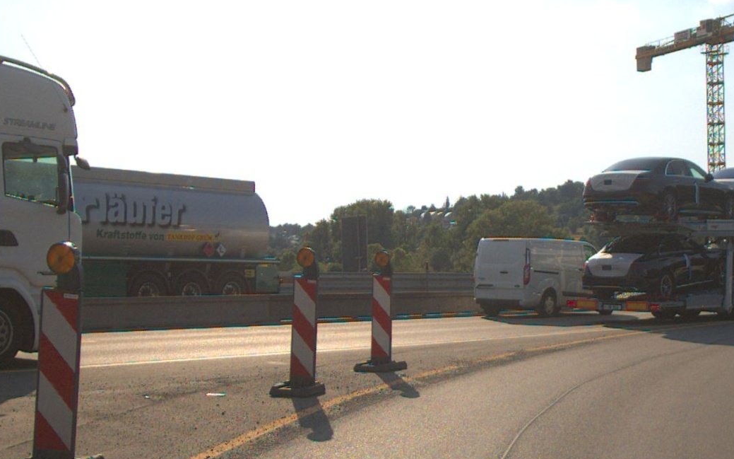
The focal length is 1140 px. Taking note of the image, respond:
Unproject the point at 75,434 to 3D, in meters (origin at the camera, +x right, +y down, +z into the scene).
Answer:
(-2.36, 1.59, 9.34)

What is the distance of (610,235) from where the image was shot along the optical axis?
2876 centimetres

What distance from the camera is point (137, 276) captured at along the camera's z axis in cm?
2809

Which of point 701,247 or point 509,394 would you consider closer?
point 509,394

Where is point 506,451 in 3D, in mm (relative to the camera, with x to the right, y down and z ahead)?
(1093, 1658, 8859)

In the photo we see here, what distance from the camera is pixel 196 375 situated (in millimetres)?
14045

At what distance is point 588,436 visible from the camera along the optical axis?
9.58 meters

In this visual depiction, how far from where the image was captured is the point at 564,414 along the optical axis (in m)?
10.8

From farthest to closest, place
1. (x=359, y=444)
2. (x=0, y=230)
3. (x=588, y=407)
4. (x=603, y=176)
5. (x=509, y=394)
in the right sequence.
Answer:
(x=603, y=176)
(x=0, y=230)
(x=509, y=394)
(x=588, y=407)
(x=359, y=444)

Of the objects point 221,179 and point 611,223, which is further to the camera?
point 221,179

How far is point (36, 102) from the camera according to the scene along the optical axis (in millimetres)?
14764

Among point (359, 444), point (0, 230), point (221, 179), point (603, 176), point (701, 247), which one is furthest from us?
point (221, 179)

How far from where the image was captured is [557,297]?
97.0 feet

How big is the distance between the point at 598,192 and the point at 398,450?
18.4m

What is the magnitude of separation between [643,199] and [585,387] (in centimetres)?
1366

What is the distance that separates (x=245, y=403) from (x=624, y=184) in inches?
642

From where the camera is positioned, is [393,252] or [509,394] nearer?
[509,394]

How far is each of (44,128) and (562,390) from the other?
286 inches

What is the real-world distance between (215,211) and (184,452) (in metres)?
21.6

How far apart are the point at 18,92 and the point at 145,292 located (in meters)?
14.0

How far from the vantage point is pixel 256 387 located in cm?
1268

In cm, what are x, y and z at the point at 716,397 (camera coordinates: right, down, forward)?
(384, 176, 1232)

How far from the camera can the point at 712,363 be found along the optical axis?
16261 millimetres
